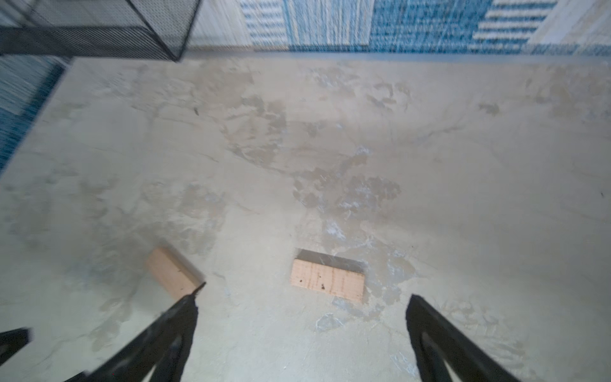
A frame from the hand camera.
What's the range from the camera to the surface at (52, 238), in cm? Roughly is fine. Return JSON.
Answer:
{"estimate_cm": 31}
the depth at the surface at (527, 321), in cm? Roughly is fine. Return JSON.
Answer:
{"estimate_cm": 20}
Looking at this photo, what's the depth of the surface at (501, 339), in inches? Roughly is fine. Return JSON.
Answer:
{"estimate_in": 8}
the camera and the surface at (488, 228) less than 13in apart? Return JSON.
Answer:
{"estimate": true}
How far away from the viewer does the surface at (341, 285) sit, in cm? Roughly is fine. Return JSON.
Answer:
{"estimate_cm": 22}
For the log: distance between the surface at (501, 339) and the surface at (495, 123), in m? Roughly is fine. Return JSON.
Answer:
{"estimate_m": 0.22}
